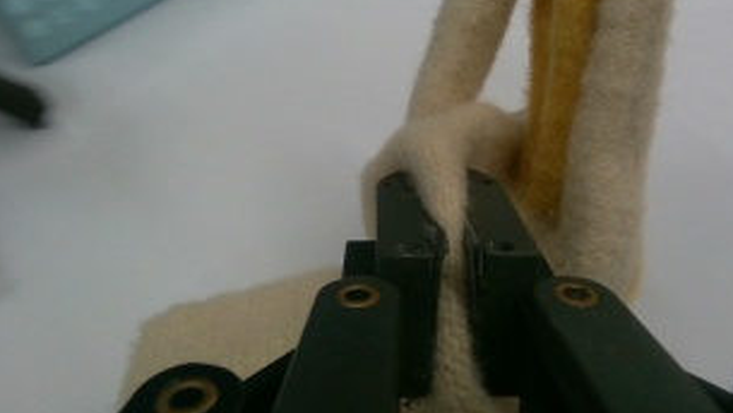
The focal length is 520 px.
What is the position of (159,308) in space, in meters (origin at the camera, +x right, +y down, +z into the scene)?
(-0.082, 0.040, 0.214)

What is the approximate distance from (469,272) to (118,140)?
23.2cm

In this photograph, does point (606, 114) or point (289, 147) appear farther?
point (289, 147)

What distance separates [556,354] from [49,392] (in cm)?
20.1

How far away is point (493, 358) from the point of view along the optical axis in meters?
0.082

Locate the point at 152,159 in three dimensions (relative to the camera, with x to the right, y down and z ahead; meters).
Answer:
(-0.103, -0.023, 0.256)

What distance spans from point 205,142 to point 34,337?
0.108 m

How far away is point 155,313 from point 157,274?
0.017m

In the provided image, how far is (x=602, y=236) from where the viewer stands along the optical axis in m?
0.107

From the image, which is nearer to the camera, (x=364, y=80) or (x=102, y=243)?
(x=102, y=243)

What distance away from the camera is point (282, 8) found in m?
0.312

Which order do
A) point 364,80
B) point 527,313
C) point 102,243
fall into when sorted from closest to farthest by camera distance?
point 527,313 → point 102,243 → point 364,80

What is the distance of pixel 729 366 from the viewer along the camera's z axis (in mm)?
179

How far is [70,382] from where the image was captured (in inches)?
7.93

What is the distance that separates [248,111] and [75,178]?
87mm

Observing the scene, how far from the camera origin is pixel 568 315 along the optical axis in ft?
0.225

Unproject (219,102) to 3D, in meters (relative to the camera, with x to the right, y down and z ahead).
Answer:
(-0.076, -0.055, 0.273)

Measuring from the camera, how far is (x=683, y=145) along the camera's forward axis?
0.756ft

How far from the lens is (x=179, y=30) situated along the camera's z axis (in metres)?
0.309

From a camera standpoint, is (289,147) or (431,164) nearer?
(431,164)

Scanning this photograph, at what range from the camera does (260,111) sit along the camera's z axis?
267 millimetres

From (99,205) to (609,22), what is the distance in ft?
0.751

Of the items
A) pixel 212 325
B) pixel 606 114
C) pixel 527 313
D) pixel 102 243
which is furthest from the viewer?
pixel 102 243
